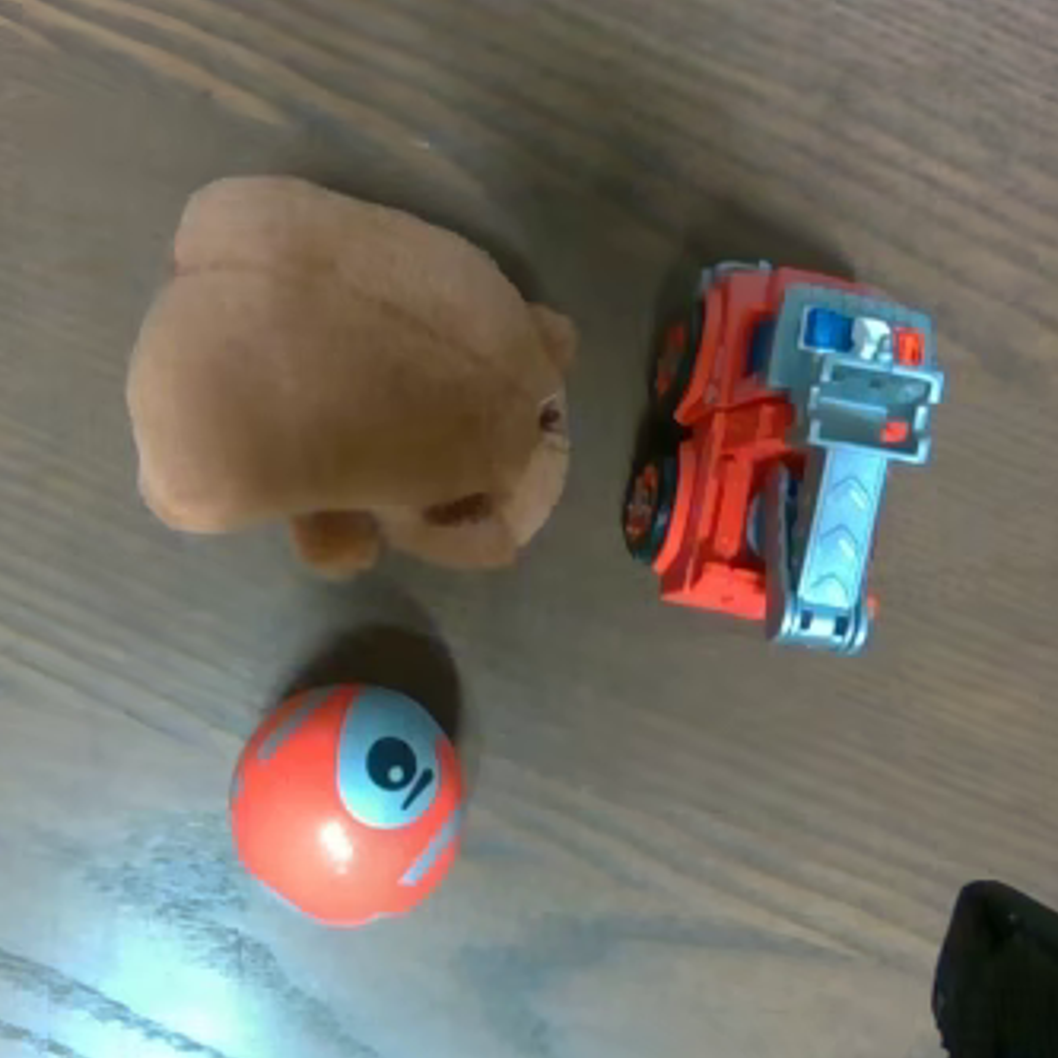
Prompt: If y grows downward from the top of the photo, does the orange ball have a bigger y than the red toy truck?
A) no
B) yes
Response: B

Prompt: If this photo were rotated 90 degrees clockwise, would the orange ball end up below or above the red toy truck?
A) below
B) above
Response: B

Prompt: In image coordinates where y increases downward, which object has the smaller y value: the orange ball or the red toy truck?
A) the red toy truck
B) the orange ball
Response: A

Prompt: Suppose the red toy truck leans over sideways onto the brown plush toy. Which side of the red toy truck should be propped, left or right, camera's view?
A) right
B) left
Response: B

Prompt: Would it be wrong to say the orange ball is in the right half of the picture?
A) no
B) yes
Response: B

Prompt: A crop window starts centred on the image; to move it farther from the brown plush toy, should it slide right or left?
A) right
B) left
Response: A

